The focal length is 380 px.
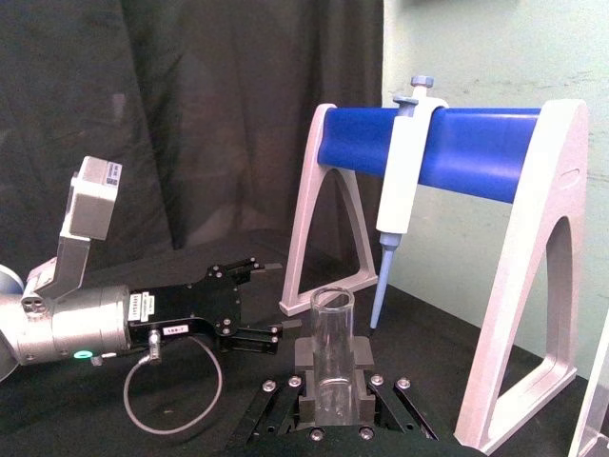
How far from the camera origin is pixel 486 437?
304 millimetres

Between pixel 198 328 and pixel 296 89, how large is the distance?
1.947 ft

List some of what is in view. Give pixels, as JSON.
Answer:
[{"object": "test tube", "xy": [334, 354]}]

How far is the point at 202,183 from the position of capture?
2.510 ft

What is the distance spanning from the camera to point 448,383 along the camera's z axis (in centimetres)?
39.9

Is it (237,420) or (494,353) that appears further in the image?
(237,420)

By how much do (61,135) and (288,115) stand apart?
1.377ft

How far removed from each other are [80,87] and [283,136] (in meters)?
0.38

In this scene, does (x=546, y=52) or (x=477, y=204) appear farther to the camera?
(x=477, y=204)

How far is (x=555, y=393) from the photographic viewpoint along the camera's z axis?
0.36m

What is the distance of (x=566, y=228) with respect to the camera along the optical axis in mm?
283

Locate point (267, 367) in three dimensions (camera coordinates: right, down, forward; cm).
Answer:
(-4.1, 15.7, 42.5)

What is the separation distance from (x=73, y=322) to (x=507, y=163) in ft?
1.17

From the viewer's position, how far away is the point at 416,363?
0.43 meters

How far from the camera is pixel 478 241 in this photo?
2.532ft

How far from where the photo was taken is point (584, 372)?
665 millimetres

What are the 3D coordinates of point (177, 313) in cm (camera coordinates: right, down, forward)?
(-11.1, 7.4, 32.9)
